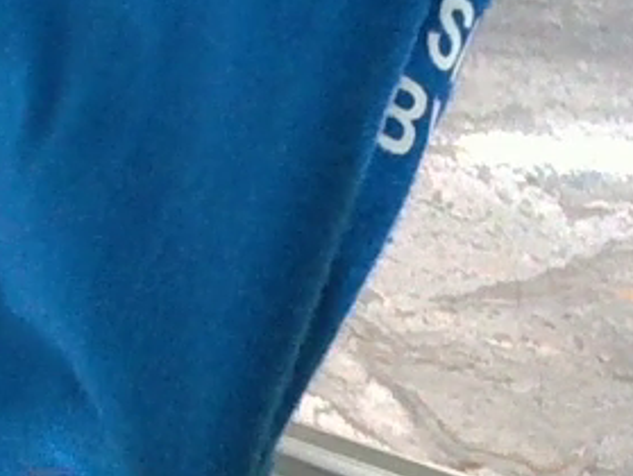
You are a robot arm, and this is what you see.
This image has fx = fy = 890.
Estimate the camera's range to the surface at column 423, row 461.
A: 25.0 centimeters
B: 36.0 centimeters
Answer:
A
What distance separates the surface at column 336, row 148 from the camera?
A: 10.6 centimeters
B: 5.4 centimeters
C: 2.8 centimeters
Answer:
A
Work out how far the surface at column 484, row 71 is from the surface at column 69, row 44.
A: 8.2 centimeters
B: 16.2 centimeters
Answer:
A
